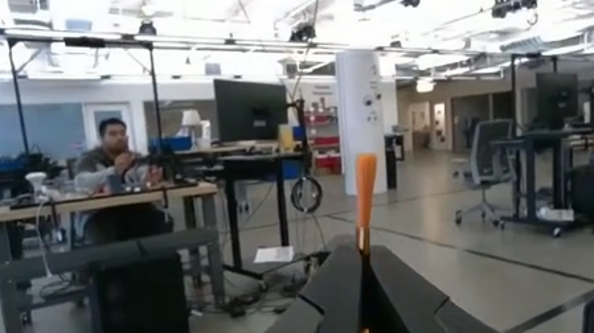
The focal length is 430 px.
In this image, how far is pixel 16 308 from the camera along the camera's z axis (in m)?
2.32

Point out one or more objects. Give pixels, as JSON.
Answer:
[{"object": "thin paintbrush", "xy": [365, 210]}]

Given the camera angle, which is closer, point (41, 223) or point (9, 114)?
point (41, 223)

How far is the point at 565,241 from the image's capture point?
11.279 feet

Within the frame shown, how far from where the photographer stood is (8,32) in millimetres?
4773

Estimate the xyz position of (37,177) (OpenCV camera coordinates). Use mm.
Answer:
(-1427, 66, 2432)

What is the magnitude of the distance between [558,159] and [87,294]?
158.59 inches

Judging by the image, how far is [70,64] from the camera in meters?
5.17

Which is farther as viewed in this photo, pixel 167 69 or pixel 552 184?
pixel 167 69

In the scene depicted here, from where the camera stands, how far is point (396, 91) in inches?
227.34

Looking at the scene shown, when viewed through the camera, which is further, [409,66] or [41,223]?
[409,66]

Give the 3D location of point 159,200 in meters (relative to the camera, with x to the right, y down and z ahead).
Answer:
(-0.808, 0.203, 2.569)

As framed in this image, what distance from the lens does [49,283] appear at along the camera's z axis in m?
2.59

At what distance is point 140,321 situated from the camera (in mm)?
2356

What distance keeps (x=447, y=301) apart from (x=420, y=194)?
5.83m

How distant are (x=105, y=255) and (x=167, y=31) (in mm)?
3649

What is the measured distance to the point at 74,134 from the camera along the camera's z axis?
528.3 centimetres

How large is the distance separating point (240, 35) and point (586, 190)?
4.23 meters
